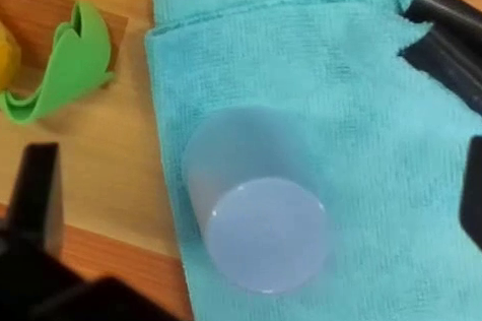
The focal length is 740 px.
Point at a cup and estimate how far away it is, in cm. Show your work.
Location: (246, 158)
Edge pixels: (196, 215), (315, 184)
Size in pixels = sqrt((315 - 196)^2 + (215 - 184)^2) = 123 px
Physical size ≈ 3.9 cm
Distance from the camera = focal length * physical size / size in pixels = 740 * 3.9 / 123 = 23.5 cm
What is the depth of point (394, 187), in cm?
28.8
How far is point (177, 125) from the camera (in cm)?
29.0
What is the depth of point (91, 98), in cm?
30.4
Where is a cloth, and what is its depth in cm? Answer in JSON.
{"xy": [282, 37], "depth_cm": 28.2}
